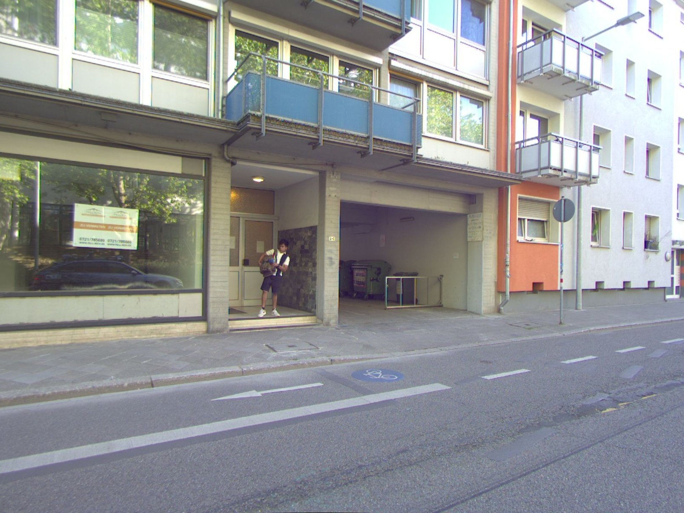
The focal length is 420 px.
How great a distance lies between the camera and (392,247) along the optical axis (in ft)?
51.7

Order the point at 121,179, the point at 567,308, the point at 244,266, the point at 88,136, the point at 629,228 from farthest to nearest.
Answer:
the point at 629,228 → the point at 567,308 → the point at 244,266 → the point at 121,179 → the point at 88,136

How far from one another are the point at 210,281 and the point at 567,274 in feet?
39.0

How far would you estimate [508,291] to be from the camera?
13.0 meters

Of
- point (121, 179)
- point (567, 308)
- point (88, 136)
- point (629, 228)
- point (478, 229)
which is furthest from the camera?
point (629, 228)

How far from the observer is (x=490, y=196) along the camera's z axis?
41.1ft

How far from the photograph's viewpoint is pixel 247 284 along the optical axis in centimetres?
1104

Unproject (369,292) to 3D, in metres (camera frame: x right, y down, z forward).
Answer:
(1.06, 1.34, 16.42)

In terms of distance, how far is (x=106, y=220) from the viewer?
7.21 m

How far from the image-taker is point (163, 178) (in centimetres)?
818

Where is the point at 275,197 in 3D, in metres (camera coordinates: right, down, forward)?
(-1.83, -1.55, 11.49)

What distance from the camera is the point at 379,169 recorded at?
1028cm

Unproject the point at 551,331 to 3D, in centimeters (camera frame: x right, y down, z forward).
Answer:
(484, 168, 999)

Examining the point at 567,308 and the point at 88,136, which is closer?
the point at 88,136

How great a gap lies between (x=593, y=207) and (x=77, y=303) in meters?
16.6

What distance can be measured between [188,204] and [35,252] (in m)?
12.6

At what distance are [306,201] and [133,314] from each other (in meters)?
4.50

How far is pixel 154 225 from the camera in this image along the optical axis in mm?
13032

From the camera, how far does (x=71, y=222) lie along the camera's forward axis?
22.6 ft

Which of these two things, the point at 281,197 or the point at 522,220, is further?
the point at 522,220

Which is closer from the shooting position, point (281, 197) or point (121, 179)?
point (121, 179)

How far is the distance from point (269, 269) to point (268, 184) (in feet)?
10.5

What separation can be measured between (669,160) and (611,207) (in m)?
5.35
